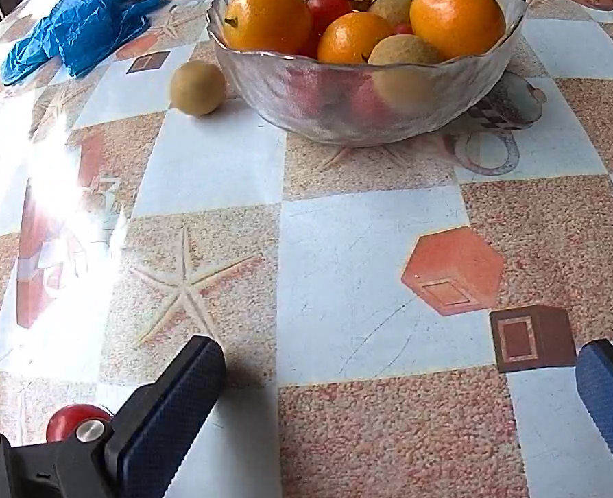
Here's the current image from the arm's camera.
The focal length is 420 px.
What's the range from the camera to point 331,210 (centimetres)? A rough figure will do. 14
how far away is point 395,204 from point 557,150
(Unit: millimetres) 71
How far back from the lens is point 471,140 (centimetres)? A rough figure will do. 15
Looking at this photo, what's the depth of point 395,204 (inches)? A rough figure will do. 6
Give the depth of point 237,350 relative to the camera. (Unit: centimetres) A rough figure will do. 12
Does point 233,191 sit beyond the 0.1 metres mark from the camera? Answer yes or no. yes
